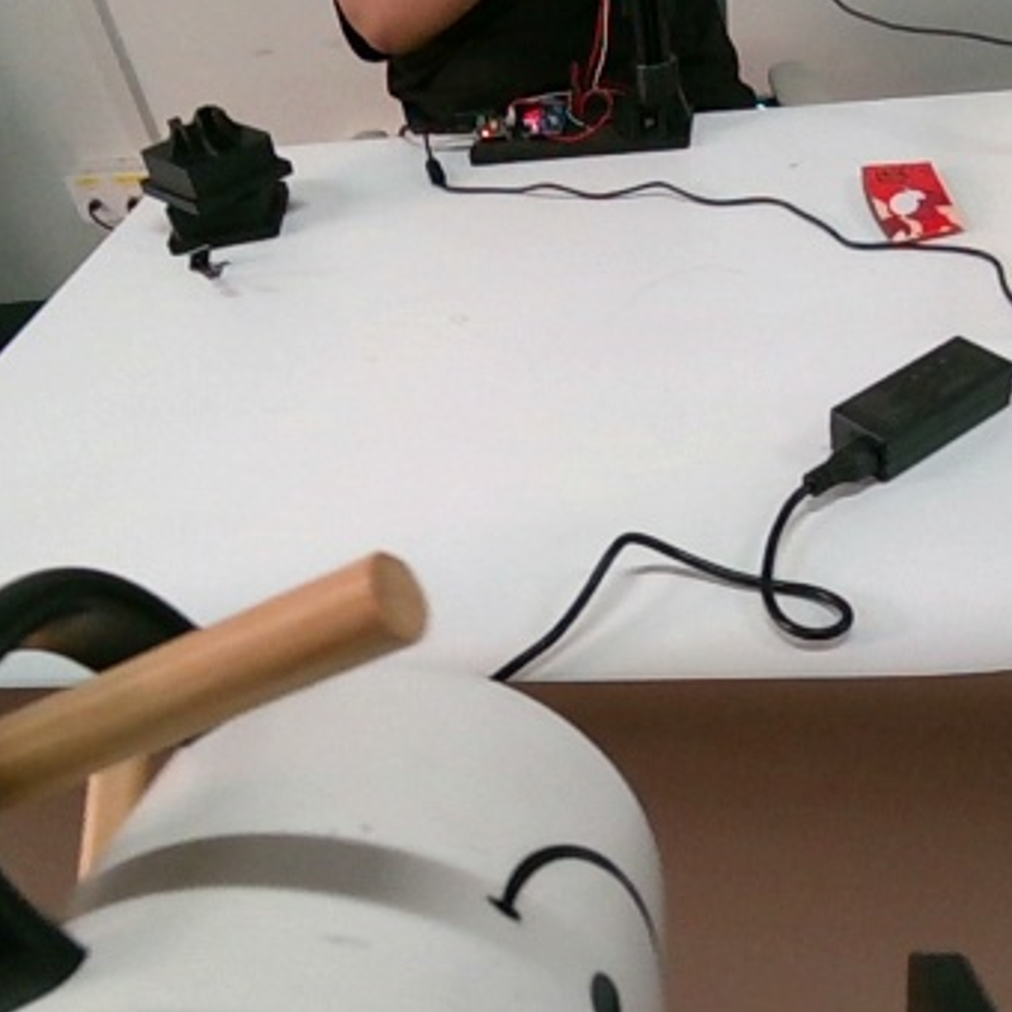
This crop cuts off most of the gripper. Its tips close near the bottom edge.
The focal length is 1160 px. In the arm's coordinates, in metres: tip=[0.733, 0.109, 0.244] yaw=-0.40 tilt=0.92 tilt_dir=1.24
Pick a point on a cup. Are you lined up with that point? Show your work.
Cup: at (328, 965)
Going straight down, the gripper lands at: (574, 984)
Error right in the picture ≈ -0.020 m
Error up in the picture ≈ -0.018 m
Picture right, in the arm's axes = (cos(yaw), sin(yaw)) = (cos(-0.40), sin(-0.40)) = (0.921, -0.389)
Picture up, in the arm's axes = (-sin(yaw), cos(yaw)) = (0.389, 0.921)
Move = error right × picture right + error up × picture up = -0.020 × (0.921, -0.389) + (-0.018) × (0.389, 0.921) = (-0.025, -0.009) m
New position = tip + move = (0.733, 0.109) + (-0.025, -0.009) = (0.708, 0.100) m
Distance to move = √((-0.025)² + (-0.009)²) = 0.027 m
Lined up (within 0.02 m)? 0.027 ≥ 0.02, so no
